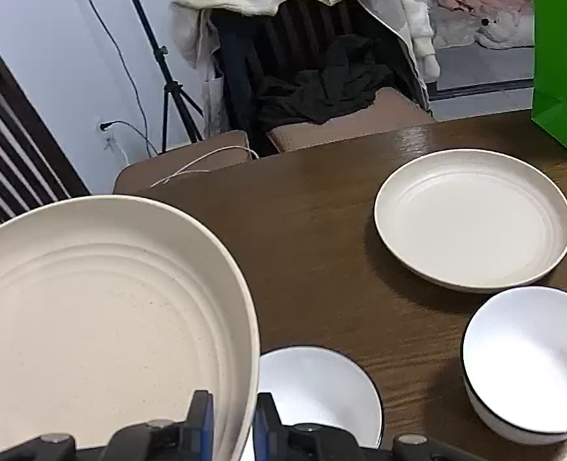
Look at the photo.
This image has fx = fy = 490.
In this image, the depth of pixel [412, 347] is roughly 0.38 metres.
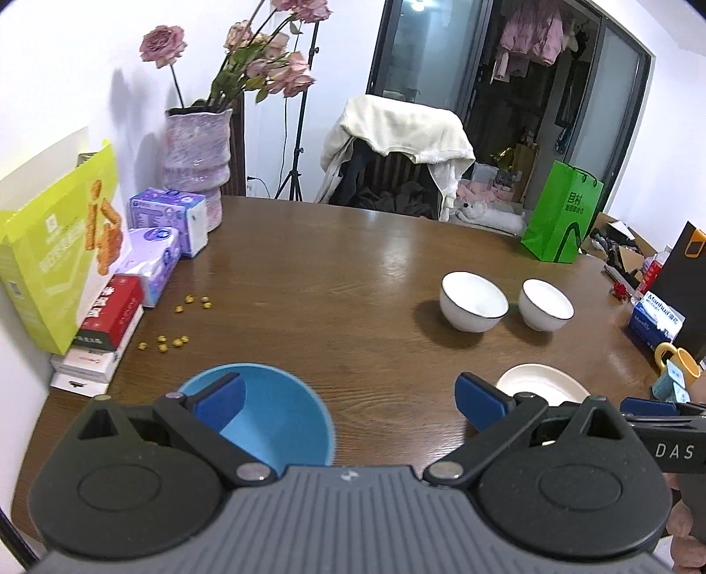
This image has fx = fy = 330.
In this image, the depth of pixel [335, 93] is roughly 1.64 metres.
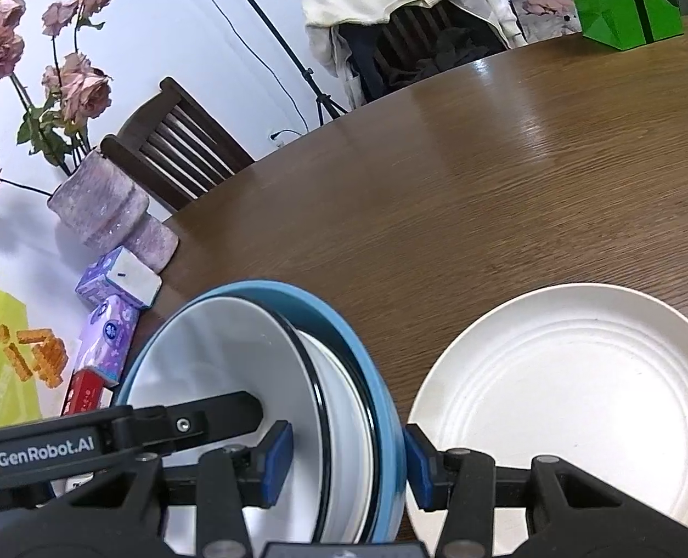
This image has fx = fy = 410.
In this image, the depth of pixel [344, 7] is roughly 1.08 metres.
